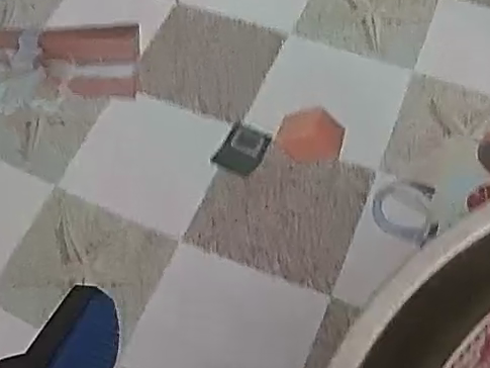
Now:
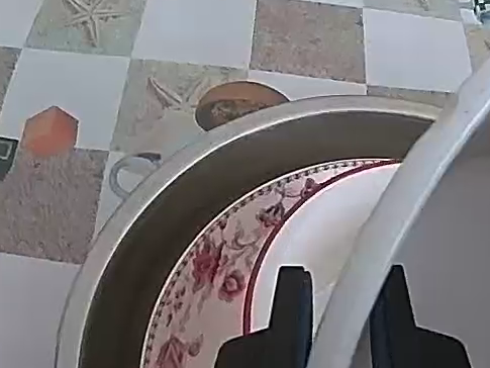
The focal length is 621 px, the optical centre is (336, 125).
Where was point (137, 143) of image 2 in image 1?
[411, 169]
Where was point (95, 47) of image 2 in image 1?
[373, 50]
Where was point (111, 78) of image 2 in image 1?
[389, 89]
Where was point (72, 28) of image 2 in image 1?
[349, 24]
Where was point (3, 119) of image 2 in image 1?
[257, 109]
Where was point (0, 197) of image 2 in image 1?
[242, 195]
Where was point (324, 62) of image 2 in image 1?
out of view
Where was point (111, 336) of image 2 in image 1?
out of view
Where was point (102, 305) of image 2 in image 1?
out of view
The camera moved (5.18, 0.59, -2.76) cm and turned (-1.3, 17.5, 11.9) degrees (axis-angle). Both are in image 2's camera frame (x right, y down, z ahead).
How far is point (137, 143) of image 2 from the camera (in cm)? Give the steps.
Same point in image 1: (411, 169)
Lens distortion: too large to triangulate
Estimated depth ≈ 30.2 cm
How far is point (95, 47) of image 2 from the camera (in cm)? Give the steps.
Same point in image 1: (373, 50)
Lens distortion: too large to triangulate
Estimated depth ≈ 33.1 cm
